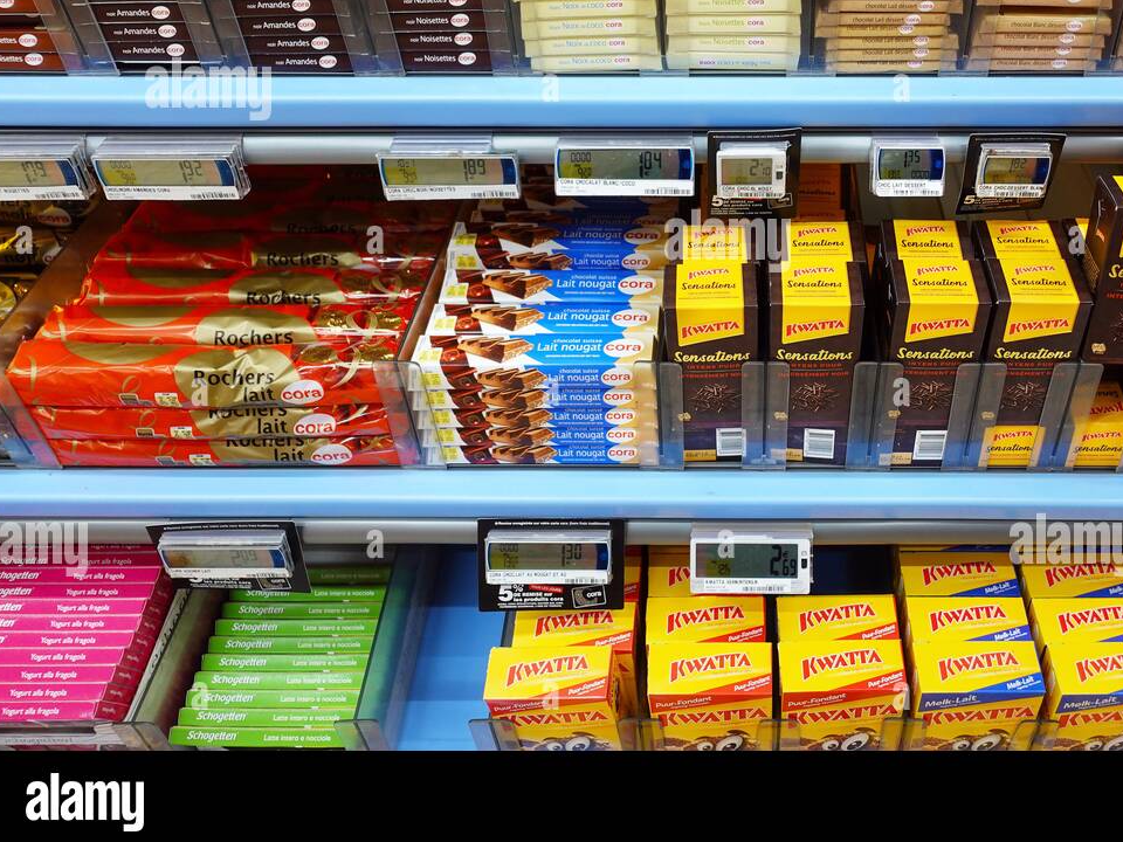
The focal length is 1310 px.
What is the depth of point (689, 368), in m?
0.674
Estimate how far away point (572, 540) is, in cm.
72.3
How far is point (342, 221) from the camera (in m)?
0.764
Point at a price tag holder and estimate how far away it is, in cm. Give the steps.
Pixel: (232, 554)
Endpoints: (153, 542), (303, 561)
Apparent size = sqrt((303 - 153)**2 + (561 - 542)**2) = 151 px
Real size ~ 8.5 cm
Distance = focal length * real size / apparent size = 1310 * 8.5 / 151 = 73.7 cm
